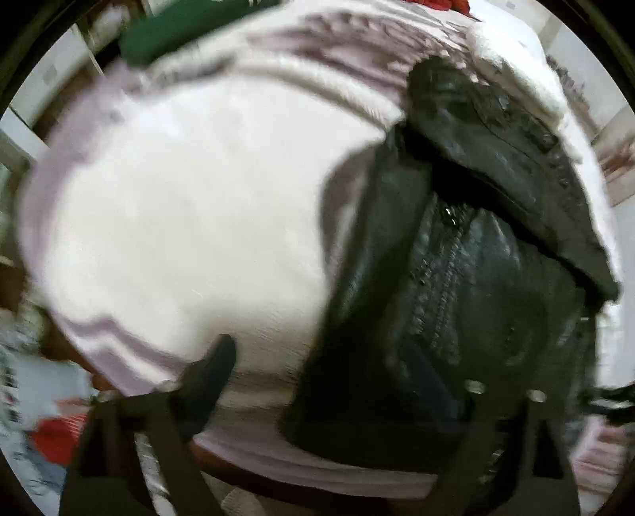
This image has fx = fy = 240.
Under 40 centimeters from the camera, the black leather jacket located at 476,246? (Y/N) Y
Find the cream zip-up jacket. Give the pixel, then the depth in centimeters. not in frame
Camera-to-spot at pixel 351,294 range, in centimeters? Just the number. 15.5
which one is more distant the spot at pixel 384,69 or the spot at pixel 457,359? spot at pixel 384,69
